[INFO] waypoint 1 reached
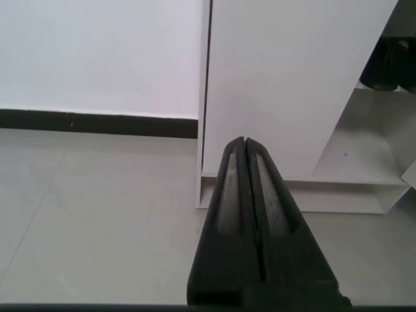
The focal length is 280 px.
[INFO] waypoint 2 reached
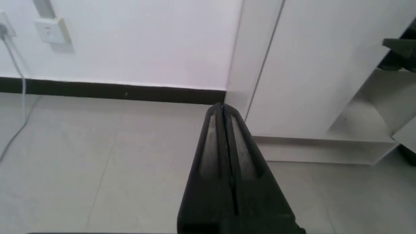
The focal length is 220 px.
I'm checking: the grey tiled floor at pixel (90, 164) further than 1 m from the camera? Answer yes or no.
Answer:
No
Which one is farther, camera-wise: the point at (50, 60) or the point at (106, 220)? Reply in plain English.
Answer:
The point at (50, 60) is the farther one.
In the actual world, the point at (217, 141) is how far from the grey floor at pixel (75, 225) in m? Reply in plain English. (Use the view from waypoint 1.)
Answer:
About 0.356 m.
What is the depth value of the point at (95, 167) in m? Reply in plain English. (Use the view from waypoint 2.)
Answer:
It's 0.576 m away.
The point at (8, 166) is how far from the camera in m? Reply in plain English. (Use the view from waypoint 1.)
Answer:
It's roughly 0.679 m from the lens.
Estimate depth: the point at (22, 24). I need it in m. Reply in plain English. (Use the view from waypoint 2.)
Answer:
About 0.566 m.
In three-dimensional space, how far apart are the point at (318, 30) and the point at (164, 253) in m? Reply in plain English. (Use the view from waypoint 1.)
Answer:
Roughly 0.473 m in a straight line.
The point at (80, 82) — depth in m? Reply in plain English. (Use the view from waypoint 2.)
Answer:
Looks like 0.688 m.
